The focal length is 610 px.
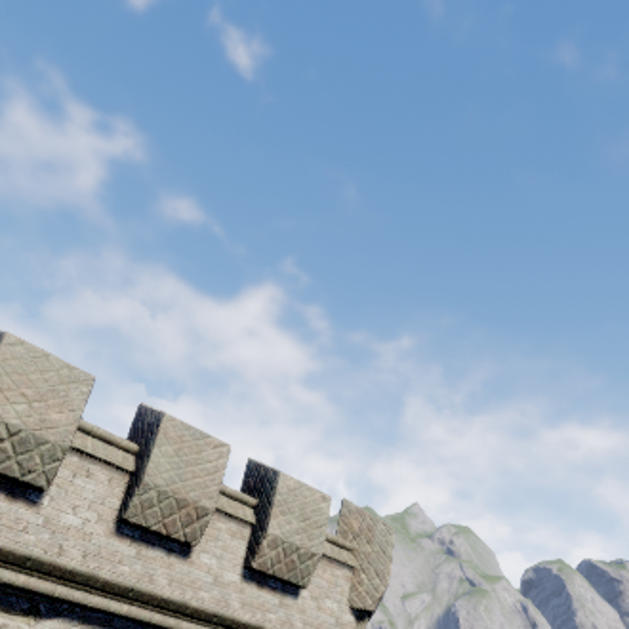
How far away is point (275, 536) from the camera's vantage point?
402 inches

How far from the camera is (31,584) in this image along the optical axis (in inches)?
309

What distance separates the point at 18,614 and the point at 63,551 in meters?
1.06

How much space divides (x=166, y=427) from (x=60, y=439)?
1.71 metres

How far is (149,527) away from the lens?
29.4ft

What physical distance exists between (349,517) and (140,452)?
16.7 ft

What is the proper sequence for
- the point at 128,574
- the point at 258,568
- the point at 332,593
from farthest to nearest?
the point at 332,593 > the point at 258,568 > the point at 128,574

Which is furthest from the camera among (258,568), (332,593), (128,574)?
(332,593)

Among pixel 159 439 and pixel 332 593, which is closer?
pixel 159 439

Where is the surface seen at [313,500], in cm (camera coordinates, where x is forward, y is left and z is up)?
(1109, 3, -363)

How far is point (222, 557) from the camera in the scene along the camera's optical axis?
991 cm

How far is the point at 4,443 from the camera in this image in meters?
7.95

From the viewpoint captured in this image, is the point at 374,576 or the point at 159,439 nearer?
the point at 159,439

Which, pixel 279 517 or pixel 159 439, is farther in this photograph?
pixel 279 517

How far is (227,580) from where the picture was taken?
32.2 feet

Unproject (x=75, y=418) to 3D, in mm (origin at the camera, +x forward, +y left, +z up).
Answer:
(8621, 3443, -1588)

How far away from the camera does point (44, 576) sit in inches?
317

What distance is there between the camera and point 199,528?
30.9 ft

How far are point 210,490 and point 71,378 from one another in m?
2.80

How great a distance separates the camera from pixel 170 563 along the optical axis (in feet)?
30.3

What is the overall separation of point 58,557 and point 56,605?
2.79 ft

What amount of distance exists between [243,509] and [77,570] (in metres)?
3.17

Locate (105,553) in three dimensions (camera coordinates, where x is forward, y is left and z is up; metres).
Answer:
(8.63, 3.15, -3.67)
